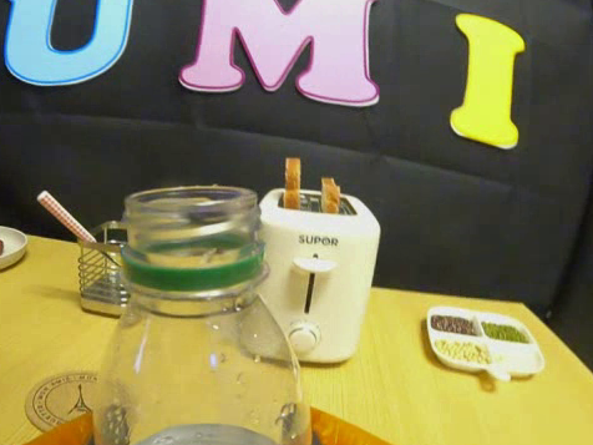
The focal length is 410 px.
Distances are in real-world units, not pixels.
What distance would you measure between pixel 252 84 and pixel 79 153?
0.349m

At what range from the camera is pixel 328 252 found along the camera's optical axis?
0.369 metres

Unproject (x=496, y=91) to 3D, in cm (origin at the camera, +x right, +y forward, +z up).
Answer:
(40.6, 70.0, 29.4)

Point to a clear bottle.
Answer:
(201, 347)

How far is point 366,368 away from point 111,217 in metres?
0.549

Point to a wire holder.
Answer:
[104, 274]

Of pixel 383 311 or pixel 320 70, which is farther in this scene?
pixel 320 70

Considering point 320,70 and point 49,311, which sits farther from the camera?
point 320,70

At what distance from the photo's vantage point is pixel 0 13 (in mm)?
588

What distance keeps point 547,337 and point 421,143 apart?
0.429m

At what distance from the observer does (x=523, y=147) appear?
723mm

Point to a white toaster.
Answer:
(319, 284)

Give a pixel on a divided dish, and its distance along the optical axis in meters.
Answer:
[483, 340], 0.453 meters

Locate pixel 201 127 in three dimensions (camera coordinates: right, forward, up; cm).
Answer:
(-15.9, 67.6, 19.0)

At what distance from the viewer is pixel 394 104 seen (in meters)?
0.692

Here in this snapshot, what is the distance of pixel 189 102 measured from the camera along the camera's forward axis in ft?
2.180

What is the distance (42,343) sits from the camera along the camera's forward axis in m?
0.339

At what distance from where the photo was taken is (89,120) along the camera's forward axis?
65.6 centimetres

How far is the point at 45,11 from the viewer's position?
1.952 ft

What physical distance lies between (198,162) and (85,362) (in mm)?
454

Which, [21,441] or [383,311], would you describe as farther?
[383,311]

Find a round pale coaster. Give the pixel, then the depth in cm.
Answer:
[57, 399], 26.0 cm
